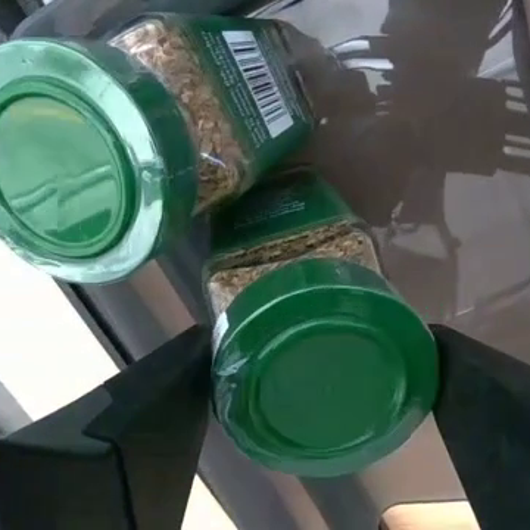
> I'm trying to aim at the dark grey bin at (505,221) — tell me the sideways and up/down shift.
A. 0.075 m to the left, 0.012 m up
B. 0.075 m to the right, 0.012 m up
B.
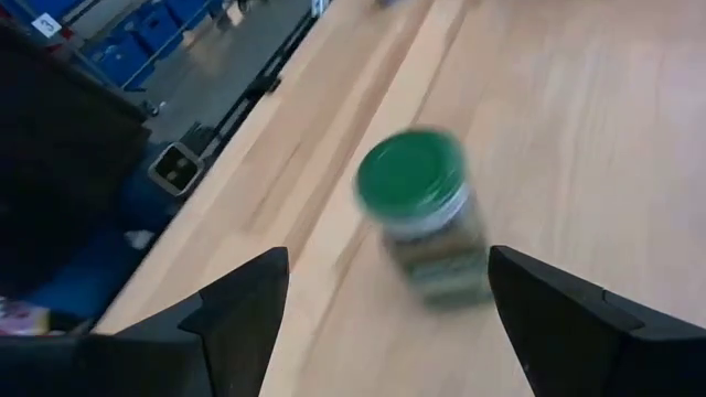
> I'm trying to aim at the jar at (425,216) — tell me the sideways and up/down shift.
0.015 m to the right, 0.005 m up
